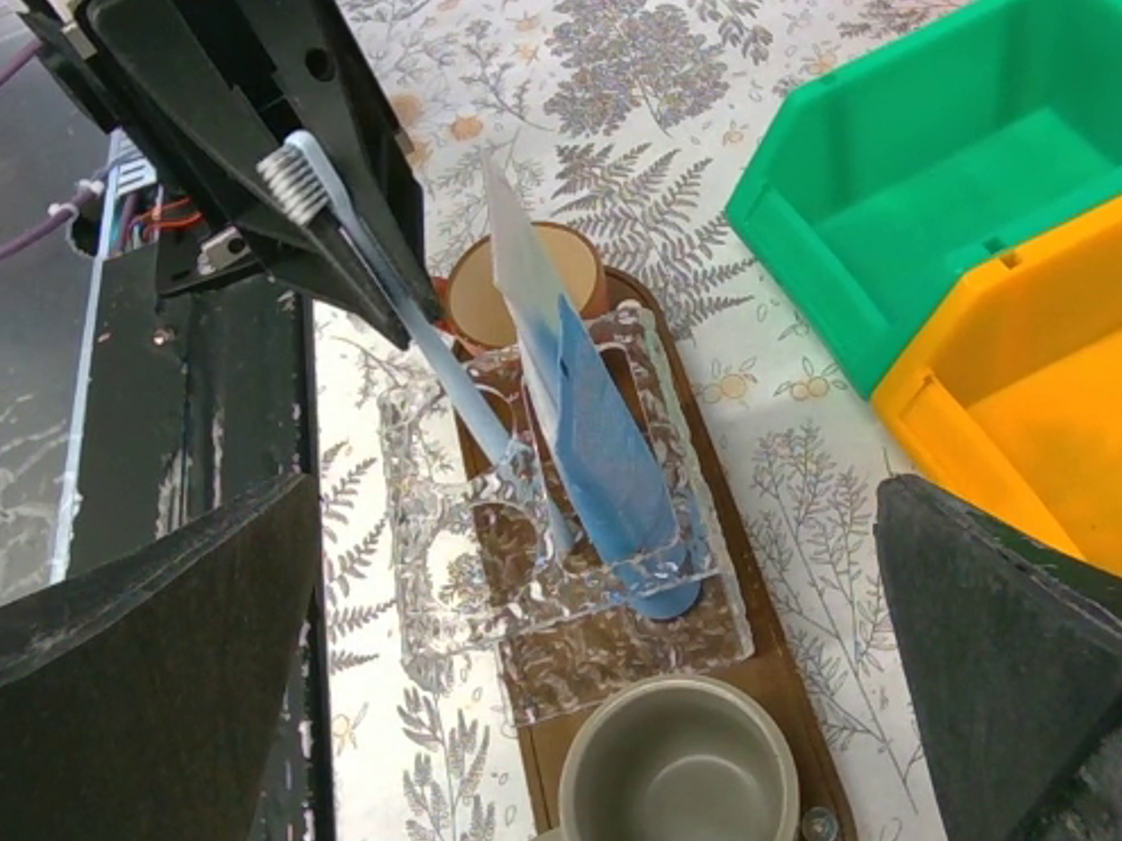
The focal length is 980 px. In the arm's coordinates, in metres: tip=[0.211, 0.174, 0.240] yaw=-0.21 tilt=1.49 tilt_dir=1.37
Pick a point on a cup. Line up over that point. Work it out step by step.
Cup: pixel (674, 837)
Where the gripper would land: (748, 789)
Error right in the image ≈ -0.024 m
Error up in the image ≈ -0.011 m
Image right, in the arm's axes = (cos(yaw), sin(yaw)) = (cos(-0.21), sin(-0.21)) = (0.978, -0.208)
Image up, in the arm's axes = (-sin(yaw), cos(yaw)) = (0.208, 0.978)
Move = error right × image right + error up × image up = -0.024 × (0.978, -0.208) + (-0.011) × (0.208, 0.978) = (-0.026, -0.006) m
Target = tip + move = (0.211, 0.174) + (-0.026, -0.006) = (0.185, 0.168) m
Distance to move = √((-0.026)² + (-0.006)²) = 0.027 m
Lined up already (within 0.02 m)? 0.027 ≥ 0.02, so no
